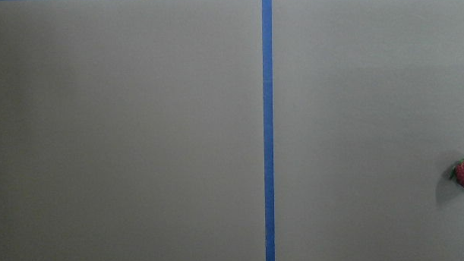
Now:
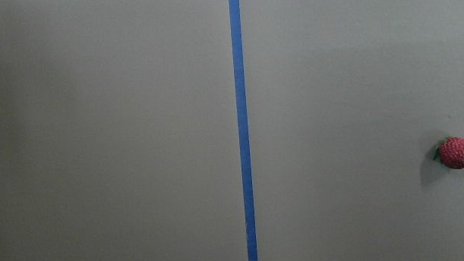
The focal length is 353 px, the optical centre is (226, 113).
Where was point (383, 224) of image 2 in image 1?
[398, 239]
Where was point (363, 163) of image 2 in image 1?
[381, 179]
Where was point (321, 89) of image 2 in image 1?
[345, 105]
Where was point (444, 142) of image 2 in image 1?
[461, 163]
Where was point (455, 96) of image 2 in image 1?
out of view
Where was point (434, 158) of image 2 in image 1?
[450, 178]
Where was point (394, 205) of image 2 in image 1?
[409, 221]
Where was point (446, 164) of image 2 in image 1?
[461, 184]
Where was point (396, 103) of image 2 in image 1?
[416, 123]
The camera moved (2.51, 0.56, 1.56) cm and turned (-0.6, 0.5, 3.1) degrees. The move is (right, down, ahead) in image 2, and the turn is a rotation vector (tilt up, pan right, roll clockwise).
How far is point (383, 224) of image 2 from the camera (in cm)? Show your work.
In image 1: (398, 239)
Lens distortion: small
With the camera's turn undone = (398, 239) rotated by (0.6, -0.5, -3.1) degrees = (400, 225)
Parallax in x = 400 - 383 = 17 px
Pixels from centre = 400 - 226 = 174 px
Depth = (focal length × move right - pixels from centre × move ahead) / parallax = (353 × 2.51 - 174 × 1.56) / 17 = (886.03 - 271.44) / 17 = 614.59 / 17 = 36.2 cm
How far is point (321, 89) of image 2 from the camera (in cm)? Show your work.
In image 1: (345, 105)
Lens distortion: small
With the camera's turn undone = (345, 105) rotated by (0.6, -0.5, -3.1) degrees = (341, 95)
Parallax in x = 341 - 321 = 20 px
Pixels from centre = 341 - 226 = 115 px
Depth = (focal length × move right - pixels from centre × move ahead) / parallax = (353 × 2.51 - 115 × 1.56) / 20 = (886.03 - 179.4) / 20 = 706.63 / 20 = 35.3 cm
